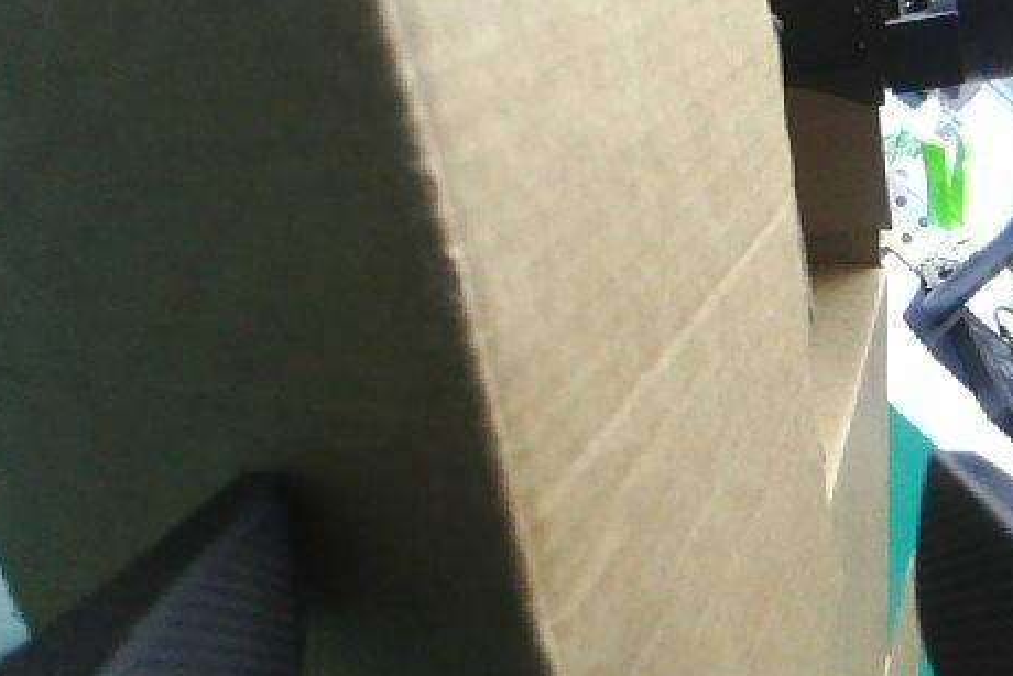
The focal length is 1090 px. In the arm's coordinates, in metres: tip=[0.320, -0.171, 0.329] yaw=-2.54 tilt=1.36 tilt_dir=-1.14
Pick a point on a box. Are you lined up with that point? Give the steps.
Box: at (562, 223)
Spot straight below the gripper: (599, 553)
Error right in the picture ≈ -0.021 m
Error up in the picture ≈ 0.021 m
Picture right, in the arm's axes = (cos(yaw), sin(yaw)) = (cos(-2.54), sin(-2.54)) = (-0.824, -0.566)
Picture up, in the arm's axes = (-sin(yaw), cos(yaw)) = (0.566, -0.824)
Move = error right × picture right + error up × picture up = -0.021 × (-0.824, -0.566) + 0.021 × (0.566, -0.824) = (0.029, -0.005) m
New position = tip + move = (0.320, -0.171) + (0.029, -0.005) = (0.349, -0.176) m
Distance to move = √(0.029² + (-0.005)²) = 0.029 m
Lined up (within 0.02 m)? 0.029 ≥ 0.02, so no
